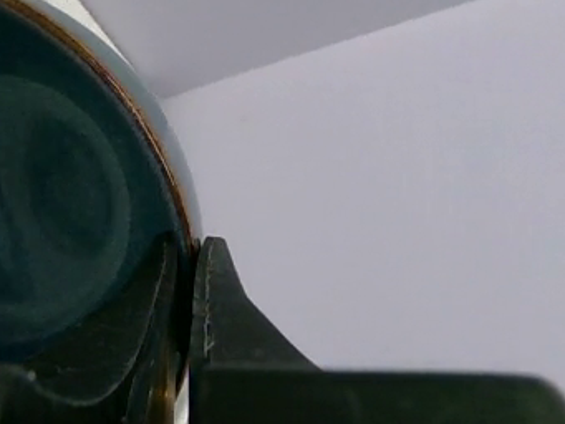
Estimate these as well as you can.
the point at (130, 179) further from lens than the point at (247, 260)
A. No
B. Yes
A
what depth is the point at (262, 144) at
A. 0.703m
B. 0.470m
A
How far away does the point at (270, 171) sit from the point where this was shot?
A. 0.485m
B. 0.976m
C. 0.688m
C
Work out how far the point at (0, 343) is from the camera's viewpoint.
A. 0.391m
B. 0.195m
B
Does the point at (118, 47) fall at a range of less than 2m from the camera?
A. Yes
B. No
A
Depth to the point at (390, 105), please.
A. 0.683m
B. 0.375m
A
how far away is the point at (118, 47) from the point at (390, 105)
A. 0.293m
B. 0.569m
C. 0.151m
D. 1.105m
A
